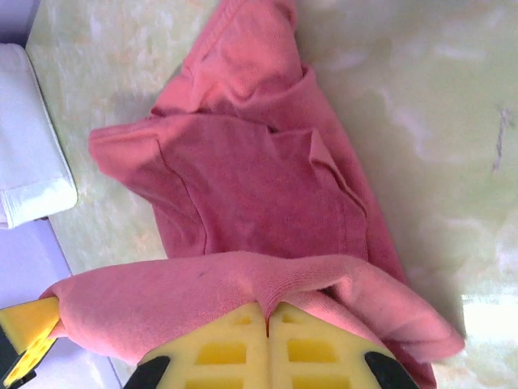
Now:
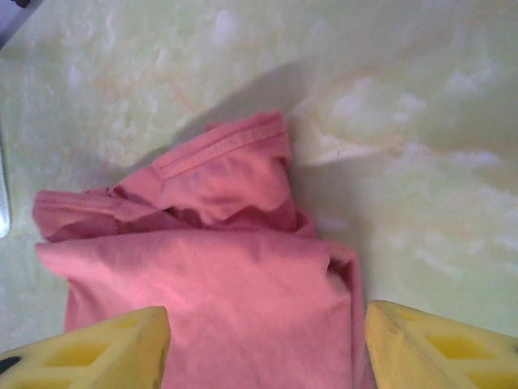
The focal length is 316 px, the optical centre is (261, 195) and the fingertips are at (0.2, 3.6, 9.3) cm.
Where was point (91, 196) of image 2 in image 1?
[133, 124]
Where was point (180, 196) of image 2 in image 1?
[207, 84]
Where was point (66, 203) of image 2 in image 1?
[113, 134]
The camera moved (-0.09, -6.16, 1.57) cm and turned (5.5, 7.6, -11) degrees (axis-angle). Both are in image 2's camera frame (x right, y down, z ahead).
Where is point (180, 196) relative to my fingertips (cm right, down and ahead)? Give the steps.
In image 1: (207, 84)
Lens distortion: small
With the camera's turn undone = (207, 84) rotated by (-5.5, -7.6, 11) degrees = (185, 102)
Parallax in y = 102 - 196 = -94 px
Pixels from centre = 102 - 195 = -93 px
Depth = (focal length * move down - pixels from centre * move ahead) / parallax = (316 * (-6.16) - (-93) * 1.57) / (-94) = (-1946.56 - (-146.01)) / (-94) = -1800.55 / (-94) = 19.2 cm
Right of the camera = (x - centre x) * depth / focal length = (180 - 261) * 19.2 / 316 = -4.9 cm
Down from the camera = (y - centre y) * depth / focal length = (196 - 195) * 19.2 / 316 = 0.1 cm
From the fingertips = (right, down, depth) - fingertips = (-4.9, 0.1, 19.2) - (0.2, 3.6, 9.3) = (-5.1, -3.5, 9.9) cm
Would the fingertips close on that exact spot? no
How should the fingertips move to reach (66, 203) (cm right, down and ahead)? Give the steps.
In image 1: (113, 134)
Lens distortion: small
With the camera's turn undone = (113, 134) rotated by (-5.5, -7.6, 11) degrees = (75, 129)
Parallax in y = 129 - 203 = -74 px
Pixels from centre = 129 - 195 = -66 px
Depth = (focal length * move down - pixels from centre * move ahead) / parallax = (316 * (-6.16) - (-66) * 1.57) / (-74) = (-1946.56 - (-103.62)) / (-74) = -1842.94 / (-74) = 24.9 cm
Right of the camera: about -15.5 cm
Down from the camera: about 0.6 cm
From the fingertips = (right, down, depth) - fingertips = (-15.5, 0.6, 24.9) - (0.2, 3.6, 9.3) = (-15.7, -3.0, 15.6) cm
Would the fingertips close on that exact spot? no
